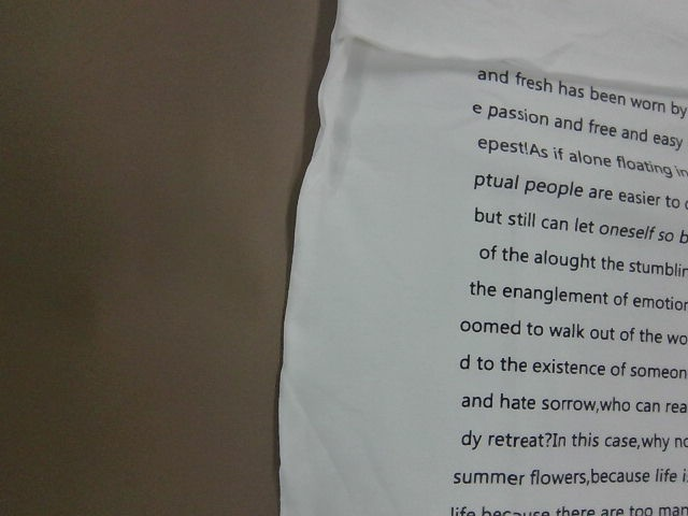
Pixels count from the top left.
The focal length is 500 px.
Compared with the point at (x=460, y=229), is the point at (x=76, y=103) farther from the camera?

No.

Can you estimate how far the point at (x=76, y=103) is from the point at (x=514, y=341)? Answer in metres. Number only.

0.281

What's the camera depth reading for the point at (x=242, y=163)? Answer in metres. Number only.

0.278

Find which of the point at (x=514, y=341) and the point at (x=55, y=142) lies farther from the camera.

point at (x=514, y=341)

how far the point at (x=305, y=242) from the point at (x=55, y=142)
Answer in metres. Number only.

0.140

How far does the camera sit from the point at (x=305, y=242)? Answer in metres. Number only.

0.281

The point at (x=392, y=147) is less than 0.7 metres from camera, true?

Yes.

